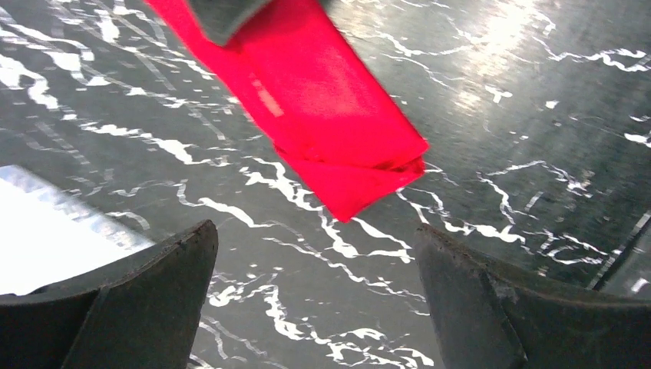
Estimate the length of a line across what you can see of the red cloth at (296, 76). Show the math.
True span ≈ 8.7 cm
Opposite edges: (251, 116), (342, 37)
Apparent span = sqrt((342 - 251)^2 + (116 - 37)^2) = 121 px
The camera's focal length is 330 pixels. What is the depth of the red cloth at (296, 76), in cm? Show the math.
Distance = focal length * true span / apparent span = 330 * 8.7 / 121 = 23.7 cm
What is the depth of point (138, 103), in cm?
26.6
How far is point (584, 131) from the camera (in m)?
0.217
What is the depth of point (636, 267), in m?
0.243
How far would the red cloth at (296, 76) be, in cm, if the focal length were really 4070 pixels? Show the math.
Distance = focal length * true span / apparent span = 4070 * 8.7 / 121 = 292.6 cm
